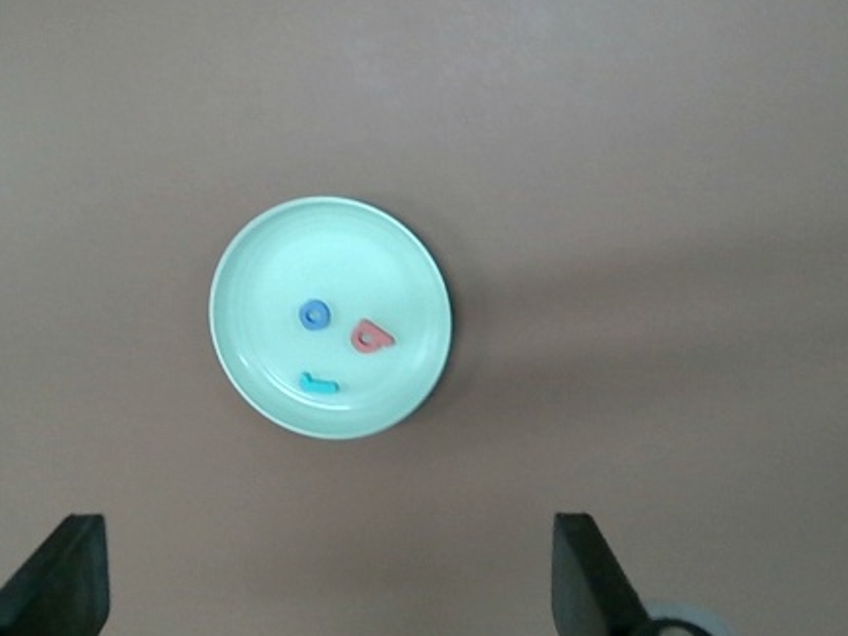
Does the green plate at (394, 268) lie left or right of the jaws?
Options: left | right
right
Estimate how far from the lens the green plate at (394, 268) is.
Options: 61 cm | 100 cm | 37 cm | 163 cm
61 cm
